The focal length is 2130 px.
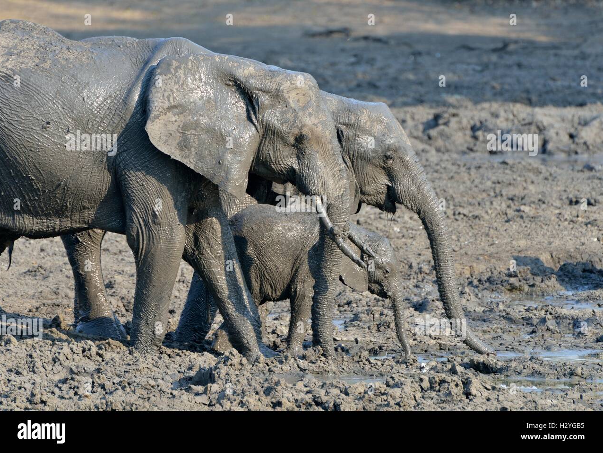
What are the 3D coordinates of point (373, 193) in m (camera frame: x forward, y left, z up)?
(17.31, -0.59, 0.27)

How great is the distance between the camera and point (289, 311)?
64.9 ft

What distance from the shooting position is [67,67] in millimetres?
14164

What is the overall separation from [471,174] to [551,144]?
3.02m

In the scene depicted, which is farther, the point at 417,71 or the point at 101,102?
the point at 417,71

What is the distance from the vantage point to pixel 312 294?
55.1 ft

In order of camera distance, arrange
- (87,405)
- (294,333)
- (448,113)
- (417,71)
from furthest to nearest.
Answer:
(417,71) > (448,113) > (294,333) > (87,405)

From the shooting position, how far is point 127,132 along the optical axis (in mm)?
14156

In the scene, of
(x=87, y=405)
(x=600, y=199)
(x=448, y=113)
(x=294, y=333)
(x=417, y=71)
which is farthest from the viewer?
(x=417, y=71)

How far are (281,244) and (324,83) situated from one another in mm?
20739

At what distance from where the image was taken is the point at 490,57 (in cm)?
4222

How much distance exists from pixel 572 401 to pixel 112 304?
6367mm

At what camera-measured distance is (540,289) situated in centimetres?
2067

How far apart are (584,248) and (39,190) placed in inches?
366

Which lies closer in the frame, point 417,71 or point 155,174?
point 155,174

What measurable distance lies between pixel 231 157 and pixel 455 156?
16.8 m

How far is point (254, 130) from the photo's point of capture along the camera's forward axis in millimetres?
14008

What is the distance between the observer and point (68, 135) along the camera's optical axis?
14.1m

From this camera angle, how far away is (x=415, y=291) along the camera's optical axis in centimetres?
2033

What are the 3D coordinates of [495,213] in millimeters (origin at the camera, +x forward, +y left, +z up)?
(24891, -2274, 149)

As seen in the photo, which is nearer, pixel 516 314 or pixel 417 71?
pixel 516 314

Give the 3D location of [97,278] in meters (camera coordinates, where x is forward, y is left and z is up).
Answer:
(17.59, 1.69, -0.43)
